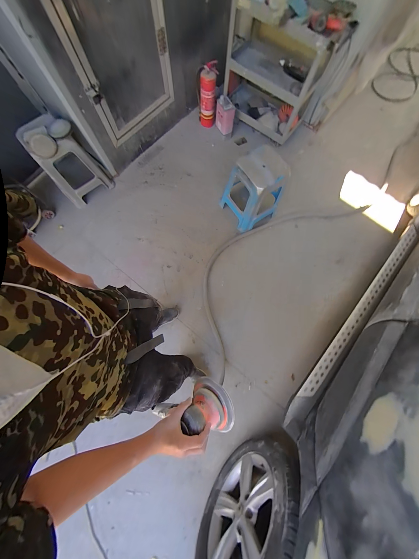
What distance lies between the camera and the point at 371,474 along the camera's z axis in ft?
1.829

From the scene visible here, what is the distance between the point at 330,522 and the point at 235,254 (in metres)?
1.338

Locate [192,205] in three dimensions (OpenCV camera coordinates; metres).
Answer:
(-0.145, -0.644, 1.597)

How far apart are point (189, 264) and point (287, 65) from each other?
167.6 cm

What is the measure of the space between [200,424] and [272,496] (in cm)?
74.0

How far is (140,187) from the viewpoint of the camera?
5.214 ft

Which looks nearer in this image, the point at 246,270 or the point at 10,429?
the point at 10,429

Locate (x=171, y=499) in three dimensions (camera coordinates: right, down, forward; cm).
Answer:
(-23.0, 132.5, 113.3)

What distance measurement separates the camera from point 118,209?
1552 millimetres

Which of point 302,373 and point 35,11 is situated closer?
point 35,11

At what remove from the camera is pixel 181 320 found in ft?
4.497

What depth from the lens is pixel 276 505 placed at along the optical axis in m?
0.758

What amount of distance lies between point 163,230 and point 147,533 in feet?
6.410

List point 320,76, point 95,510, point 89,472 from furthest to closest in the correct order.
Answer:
point 320,76 > point 95,510 > point 89,472

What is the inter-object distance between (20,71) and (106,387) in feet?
5.984

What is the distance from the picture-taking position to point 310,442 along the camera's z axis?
2.676ft

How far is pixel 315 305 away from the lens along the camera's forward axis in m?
1.501

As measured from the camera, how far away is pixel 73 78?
1.006 m

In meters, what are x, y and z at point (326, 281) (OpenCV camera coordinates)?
(0.974, 0.012, 1.539)

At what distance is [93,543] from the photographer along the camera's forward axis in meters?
1.137

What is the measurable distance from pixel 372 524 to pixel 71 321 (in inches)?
35.14

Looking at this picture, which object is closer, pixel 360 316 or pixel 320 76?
pixel 360 316

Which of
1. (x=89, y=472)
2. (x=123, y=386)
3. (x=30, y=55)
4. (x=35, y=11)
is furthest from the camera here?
(x=30, y=55)
